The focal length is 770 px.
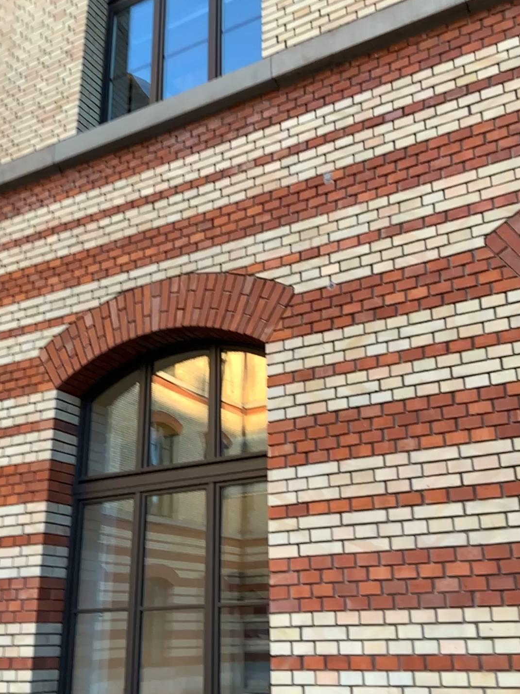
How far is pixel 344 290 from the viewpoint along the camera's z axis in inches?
178

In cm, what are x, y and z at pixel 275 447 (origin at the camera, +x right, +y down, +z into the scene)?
(9, 58, 443)

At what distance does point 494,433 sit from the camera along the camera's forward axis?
3.85 m

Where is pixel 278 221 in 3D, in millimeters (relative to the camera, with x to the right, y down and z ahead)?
(122, -796, 4937)

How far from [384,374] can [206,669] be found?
205cm

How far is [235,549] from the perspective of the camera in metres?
4.70

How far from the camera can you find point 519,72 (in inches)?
174

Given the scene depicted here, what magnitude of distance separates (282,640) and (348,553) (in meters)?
0.57

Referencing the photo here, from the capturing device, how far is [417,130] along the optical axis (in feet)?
15.3

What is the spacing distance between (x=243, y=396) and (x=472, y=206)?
5.90ft

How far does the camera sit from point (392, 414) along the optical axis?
4.14 m

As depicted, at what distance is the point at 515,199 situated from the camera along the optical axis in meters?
4.19

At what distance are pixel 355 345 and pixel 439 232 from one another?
789mm

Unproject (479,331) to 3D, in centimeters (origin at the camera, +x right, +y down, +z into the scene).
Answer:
(116, -8, 407)

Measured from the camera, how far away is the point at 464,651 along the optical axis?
3.59m

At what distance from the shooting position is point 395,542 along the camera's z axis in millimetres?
3918
